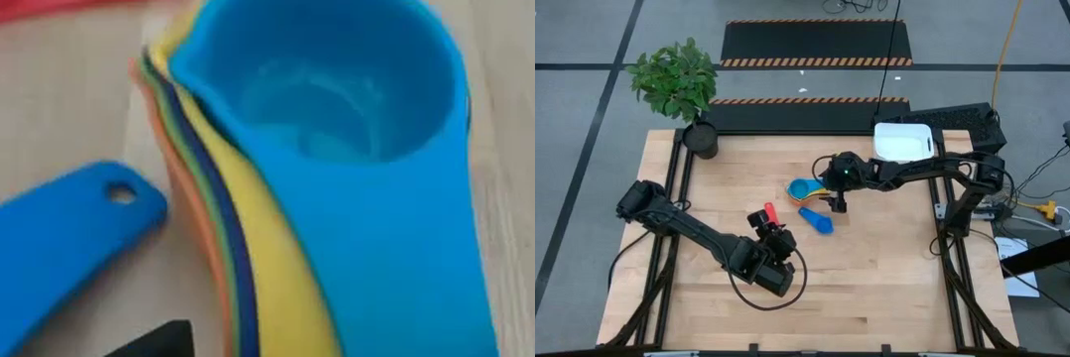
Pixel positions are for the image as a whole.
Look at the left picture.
the light blue cup seen at (x=336, y=100) sideways distance from gripper (mm; count left as positive): 4
the light blue cup seen at (x=336, y=100) along-axis offset from the jaw tips (mm): 53
